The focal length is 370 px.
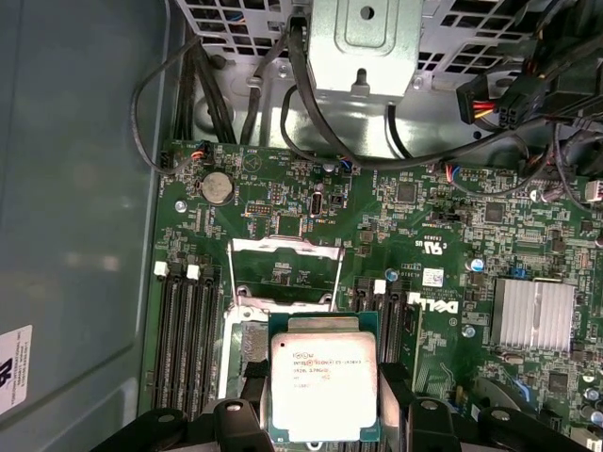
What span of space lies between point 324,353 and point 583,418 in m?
0.21

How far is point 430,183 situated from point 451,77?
7.6cm

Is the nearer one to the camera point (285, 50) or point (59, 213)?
point (59, 213)

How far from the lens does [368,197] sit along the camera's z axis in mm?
243

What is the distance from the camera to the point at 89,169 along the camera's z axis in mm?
173

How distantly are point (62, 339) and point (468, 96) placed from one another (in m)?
0.23

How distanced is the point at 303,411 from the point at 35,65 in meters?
0.16

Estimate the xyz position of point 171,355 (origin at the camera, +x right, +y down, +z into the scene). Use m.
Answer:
(-0.085, 0.081, 0.243)

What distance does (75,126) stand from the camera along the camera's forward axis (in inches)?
6.28

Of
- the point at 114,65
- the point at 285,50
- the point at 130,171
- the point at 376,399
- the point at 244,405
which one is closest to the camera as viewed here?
the point at 244,405

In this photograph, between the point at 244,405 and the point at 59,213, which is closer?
the point at 244,405

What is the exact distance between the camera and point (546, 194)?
0.777 ft

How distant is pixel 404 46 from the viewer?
0.16m

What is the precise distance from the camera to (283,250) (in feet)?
0.80

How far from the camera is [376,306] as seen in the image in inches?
9.31

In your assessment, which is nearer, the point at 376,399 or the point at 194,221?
the point at 376,399

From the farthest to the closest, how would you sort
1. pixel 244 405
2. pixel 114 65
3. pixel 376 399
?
pixel 114 65
pixel 376 399
pixel 244 405

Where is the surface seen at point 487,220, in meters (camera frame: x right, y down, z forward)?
(0.121, -0.007, 0.241)

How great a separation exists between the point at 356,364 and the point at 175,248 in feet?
0.51

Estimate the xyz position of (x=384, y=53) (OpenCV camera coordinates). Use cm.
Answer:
(3.6, -7.8, 16.2)

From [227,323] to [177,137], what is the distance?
0.13 meters

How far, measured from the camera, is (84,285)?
17.8cm

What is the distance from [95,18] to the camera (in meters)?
0.17
